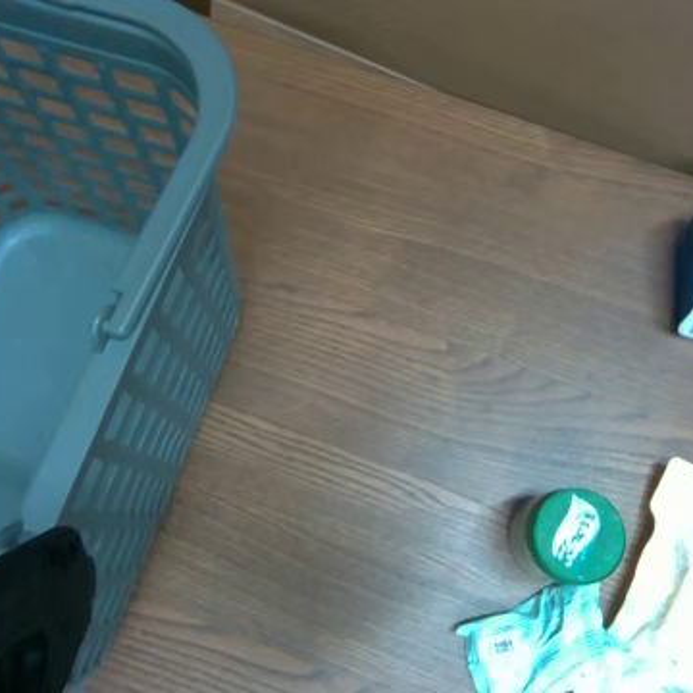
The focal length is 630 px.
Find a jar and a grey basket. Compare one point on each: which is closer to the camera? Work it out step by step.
Jar: pixel (566, 530), depth ≈ 43.4 cm
Grey basket: pixel (14, 301), depth ≈ 53.2 cm
Comparison: 43.4 < 53.2
Answer: jar
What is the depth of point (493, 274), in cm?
58.4
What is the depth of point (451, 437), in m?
0.535
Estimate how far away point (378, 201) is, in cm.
60.2
